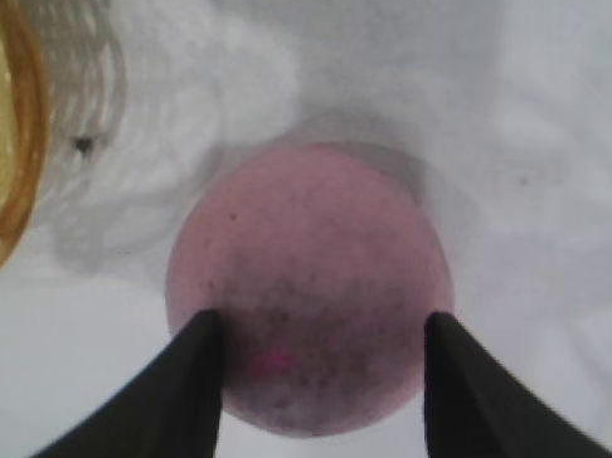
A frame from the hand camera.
the depth at pixel x=413, y=424? Roughly is fine. Tell me briefly. It's roughly 7 in from the lens.
Please report the distance between the lens and pixel x=231, y=22. Roughly is fine. Tell me briefly. It's about 6 in away.
What depth would a depth sensor at the camera report for pixel x=189, y=393? Roughly is fine. Tell me briefly. Estimated at 4 in.
Which one is more in the foreground, pixel x=456, y=101 or pixel x=330, y=296? Tell me briefly. Pixel x=330, y=296 is in front.
